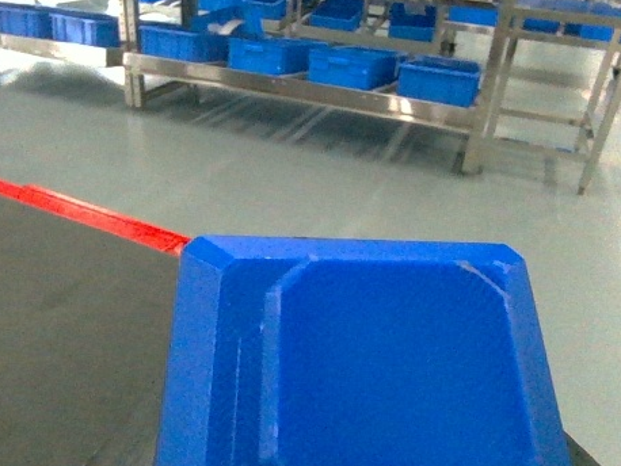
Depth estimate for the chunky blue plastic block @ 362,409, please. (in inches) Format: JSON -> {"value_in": 2.5}
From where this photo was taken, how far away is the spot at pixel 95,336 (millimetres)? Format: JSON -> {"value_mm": 404}
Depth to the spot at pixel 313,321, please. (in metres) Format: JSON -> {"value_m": 0.065}
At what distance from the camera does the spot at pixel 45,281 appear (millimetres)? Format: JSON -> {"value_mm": 459}
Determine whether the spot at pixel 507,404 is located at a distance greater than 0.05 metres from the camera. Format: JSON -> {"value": true}
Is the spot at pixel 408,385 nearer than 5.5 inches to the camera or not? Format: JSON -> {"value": true}
